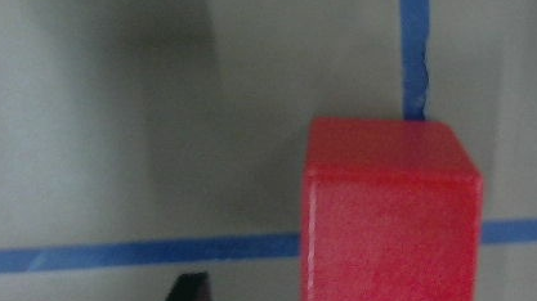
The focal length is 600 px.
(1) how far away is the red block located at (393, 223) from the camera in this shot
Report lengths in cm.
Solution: ~16.2 cm.
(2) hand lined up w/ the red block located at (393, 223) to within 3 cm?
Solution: Yes.
